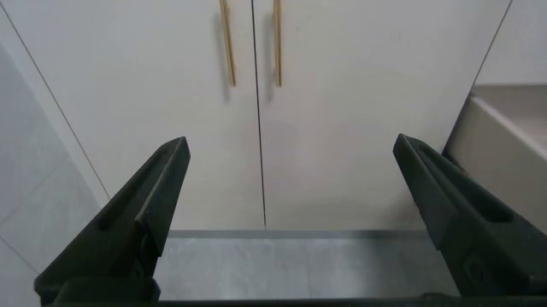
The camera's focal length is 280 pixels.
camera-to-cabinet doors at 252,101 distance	53.8 cm
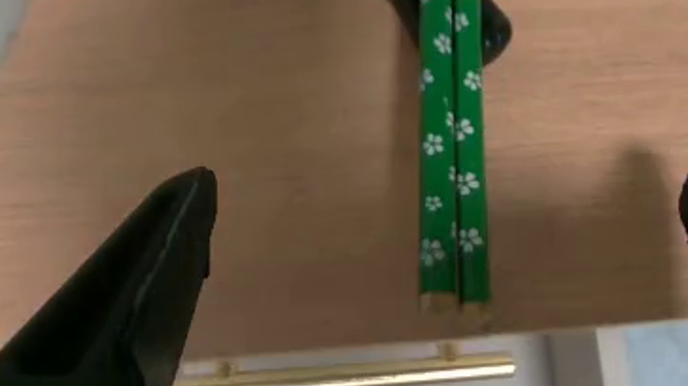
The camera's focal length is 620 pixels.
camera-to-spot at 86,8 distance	16.7 cm
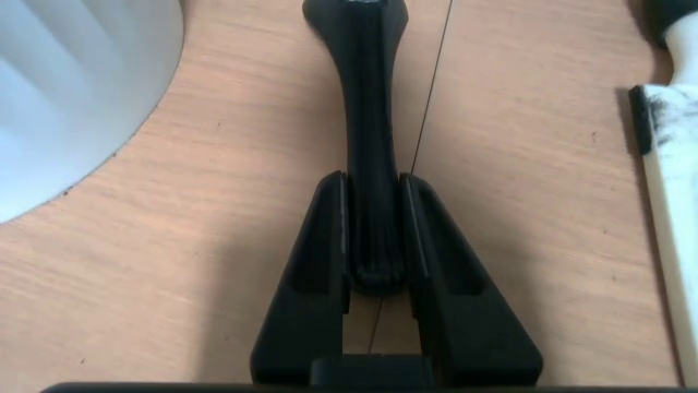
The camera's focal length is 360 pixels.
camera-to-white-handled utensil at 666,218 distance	11.6 cm
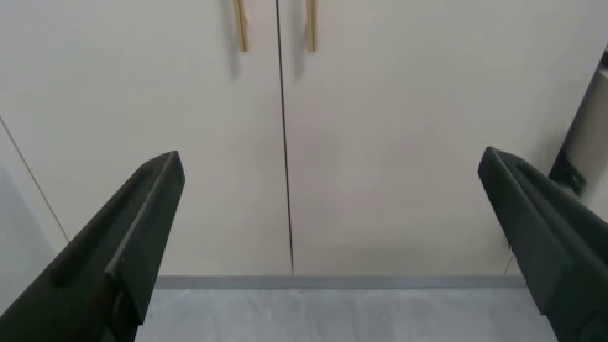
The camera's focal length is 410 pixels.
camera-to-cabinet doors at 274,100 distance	54.1 cm
